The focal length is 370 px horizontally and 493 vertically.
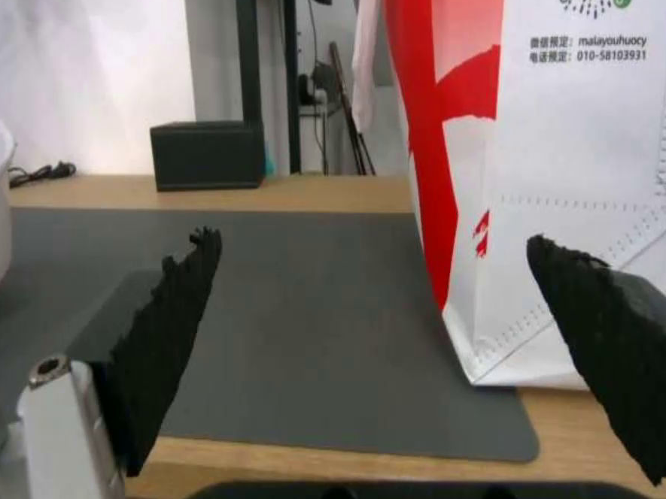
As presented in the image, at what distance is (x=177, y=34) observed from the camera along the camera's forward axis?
813 mm

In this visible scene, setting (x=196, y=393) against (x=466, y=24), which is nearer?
(x=466, y=24)

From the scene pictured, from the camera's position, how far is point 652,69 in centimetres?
18.2

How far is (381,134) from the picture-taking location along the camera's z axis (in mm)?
2961

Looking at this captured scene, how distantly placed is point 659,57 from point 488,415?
0.185 meters

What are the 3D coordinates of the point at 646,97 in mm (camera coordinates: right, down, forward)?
(163, -60, 184)

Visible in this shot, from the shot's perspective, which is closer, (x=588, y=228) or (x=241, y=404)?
(x=588, y=228)

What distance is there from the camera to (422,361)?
304mm

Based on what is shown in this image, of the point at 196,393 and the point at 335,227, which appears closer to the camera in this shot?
the point at 196,393

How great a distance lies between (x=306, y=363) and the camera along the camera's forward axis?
0.304 meters

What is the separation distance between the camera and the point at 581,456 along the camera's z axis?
221 mm

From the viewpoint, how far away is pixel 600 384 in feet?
0.302

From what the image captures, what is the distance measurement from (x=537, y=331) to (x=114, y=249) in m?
0.495

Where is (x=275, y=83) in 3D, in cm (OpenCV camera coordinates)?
(-21.4, -46.9, 137.6)

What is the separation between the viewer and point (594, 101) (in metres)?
0.191

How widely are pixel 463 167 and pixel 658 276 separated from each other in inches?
4.56

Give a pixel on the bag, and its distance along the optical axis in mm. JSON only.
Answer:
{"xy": [582, 161], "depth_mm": 197}

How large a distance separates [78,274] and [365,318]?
1.096 ft
